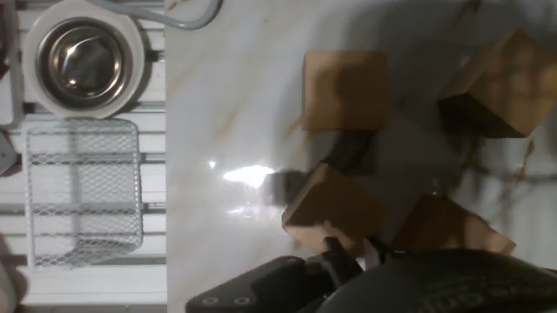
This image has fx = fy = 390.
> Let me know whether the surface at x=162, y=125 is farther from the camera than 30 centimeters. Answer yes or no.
Yes
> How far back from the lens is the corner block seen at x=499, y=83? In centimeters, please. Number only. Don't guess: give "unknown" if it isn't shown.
29.2
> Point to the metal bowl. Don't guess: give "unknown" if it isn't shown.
x=78, y=56
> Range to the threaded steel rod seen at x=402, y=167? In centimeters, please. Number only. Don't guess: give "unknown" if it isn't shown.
unknown
